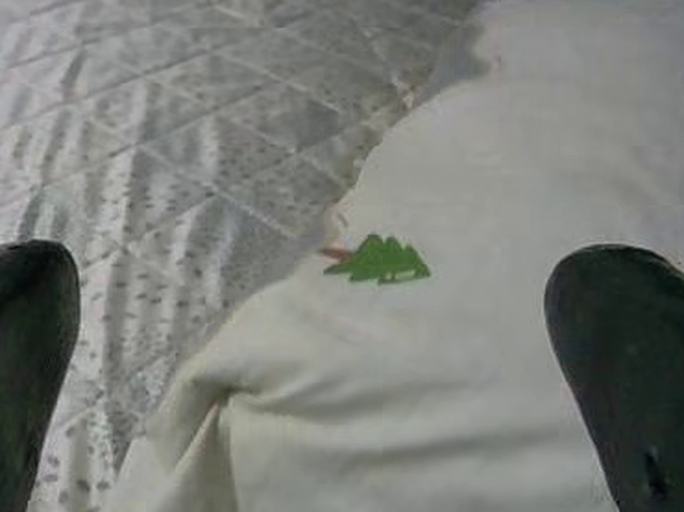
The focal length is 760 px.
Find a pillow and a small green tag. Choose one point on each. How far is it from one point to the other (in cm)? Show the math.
Pillow: pixel (365, 474), depth ≈ 31.2 cm
Small green tag: pixel (381, 261), depth ≈ 36.3 cm
Difference across the image ≈ 8.7 cm
Depth difference = 36.3 − 31.2 = 5.1 cm
Distance = √(difference across the image² + depth difference²) = √(8.7² + 5.1²) = 10.1 cm
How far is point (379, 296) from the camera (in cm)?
34.5
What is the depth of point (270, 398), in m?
0.333
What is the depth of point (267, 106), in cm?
71.7
